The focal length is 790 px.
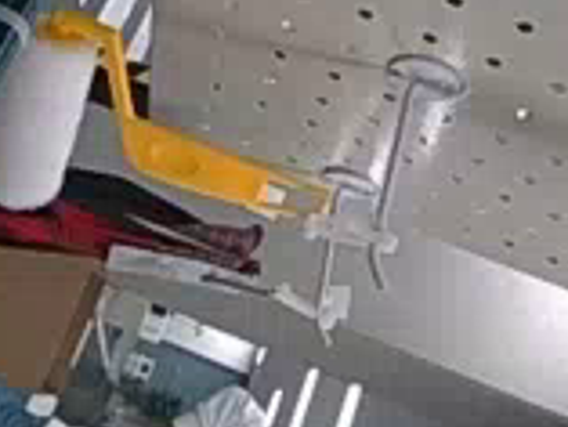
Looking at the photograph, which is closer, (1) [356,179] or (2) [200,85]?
(2) [200,85]

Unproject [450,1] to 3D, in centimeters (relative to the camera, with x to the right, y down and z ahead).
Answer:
(6.5, -8.4, 31.4)

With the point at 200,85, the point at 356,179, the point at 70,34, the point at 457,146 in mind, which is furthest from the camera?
the point at 356,179

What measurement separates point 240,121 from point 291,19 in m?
0.12

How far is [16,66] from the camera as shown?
309 millimetres

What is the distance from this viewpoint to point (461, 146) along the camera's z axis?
0.41 meters

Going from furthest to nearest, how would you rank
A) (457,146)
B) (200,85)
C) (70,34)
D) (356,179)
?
(356,179), (200,85), (457,146), (70,34)

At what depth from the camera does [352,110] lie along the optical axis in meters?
0.42

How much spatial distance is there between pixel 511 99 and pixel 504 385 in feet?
8.31

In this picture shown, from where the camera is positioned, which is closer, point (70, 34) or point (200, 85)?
point (70, 34)

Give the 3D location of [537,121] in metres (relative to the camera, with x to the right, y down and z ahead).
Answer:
(0.114, -0.043, 0.371)

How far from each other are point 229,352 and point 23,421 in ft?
11.81

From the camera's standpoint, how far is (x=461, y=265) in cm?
279.9

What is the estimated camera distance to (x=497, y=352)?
2756mm

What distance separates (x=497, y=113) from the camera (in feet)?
1.23

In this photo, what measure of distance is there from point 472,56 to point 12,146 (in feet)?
0.65

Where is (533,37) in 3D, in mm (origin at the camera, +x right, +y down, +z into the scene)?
(97, -70, 316)

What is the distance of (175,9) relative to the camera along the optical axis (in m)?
0.38

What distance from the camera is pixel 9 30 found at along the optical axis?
22.5cm

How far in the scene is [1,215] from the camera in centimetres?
44.5

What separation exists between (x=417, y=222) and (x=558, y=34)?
22.8 centimetres

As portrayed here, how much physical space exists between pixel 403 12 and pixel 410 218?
218 mm
